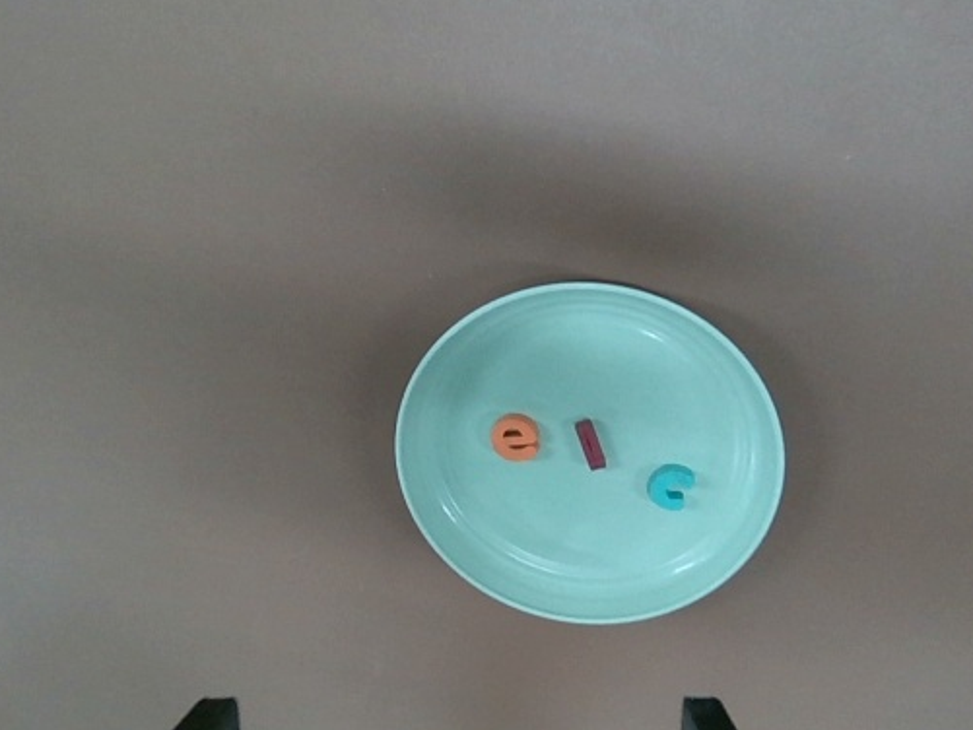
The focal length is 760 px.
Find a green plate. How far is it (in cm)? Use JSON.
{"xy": [564, 538], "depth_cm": 42.8}
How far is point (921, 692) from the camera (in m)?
0.445
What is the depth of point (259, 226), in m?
0.379
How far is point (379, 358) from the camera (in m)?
0.402
